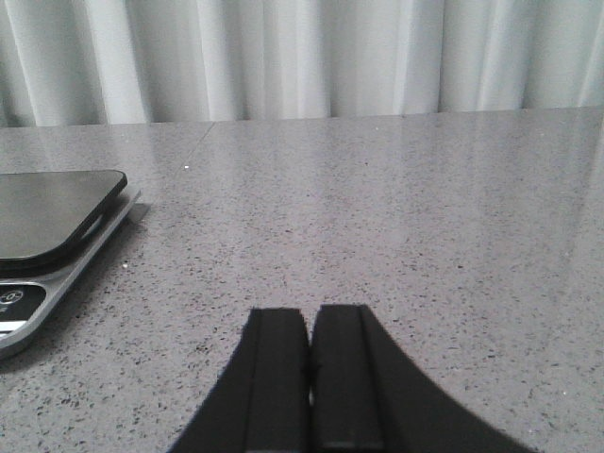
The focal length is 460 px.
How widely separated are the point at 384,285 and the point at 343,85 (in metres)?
0.475

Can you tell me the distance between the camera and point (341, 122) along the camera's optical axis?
653 mm

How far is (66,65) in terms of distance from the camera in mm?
678

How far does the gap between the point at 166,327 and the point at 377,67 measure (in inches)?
21.29

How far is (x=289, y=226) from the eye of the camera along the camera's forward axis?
0.363 m

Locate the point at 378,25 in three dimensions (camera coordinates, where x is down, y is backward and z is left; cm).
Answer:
(-26.7, -65.8, -11.2)

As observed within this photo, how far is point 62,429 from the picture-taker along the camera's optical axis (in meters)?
0.199

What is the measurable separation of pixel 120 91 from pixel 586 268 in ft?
2.025

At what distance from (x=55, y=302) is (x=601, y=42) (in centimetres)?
72.7

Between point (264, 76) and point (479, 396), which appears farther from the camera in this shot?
point (264, 76)

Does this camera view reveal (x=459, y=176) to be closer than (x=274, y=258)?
No

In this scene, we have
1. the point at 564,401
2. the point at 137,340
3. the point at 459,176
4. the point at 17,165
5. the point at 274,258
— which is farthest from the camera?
the point at 17,165

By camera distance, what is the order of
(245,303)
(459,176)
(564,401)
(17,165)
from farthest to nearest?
(17,165) → (459,176) → (245,303) → (564,401)

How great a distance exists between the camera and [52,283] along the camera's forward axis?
0.866 feet

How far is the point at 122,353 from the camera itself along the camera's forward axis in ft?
0.790

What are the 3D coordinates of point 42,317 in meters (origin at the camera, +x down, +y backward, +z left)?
(0.052, -0.240, 0.131)

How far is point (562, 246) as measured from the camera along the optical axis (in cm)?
32.1

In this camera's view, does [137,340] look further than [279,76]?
No

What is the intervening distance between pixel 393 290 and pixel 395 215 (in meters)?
0.105

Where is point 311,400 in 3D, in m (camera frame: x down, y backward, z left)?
(0.033, -0.083, -0.002)

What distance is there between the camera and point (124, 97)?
0.677 meters

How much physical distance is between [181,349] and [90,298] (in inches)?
3.24

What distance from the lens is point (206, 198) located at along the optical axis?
0.421 meters
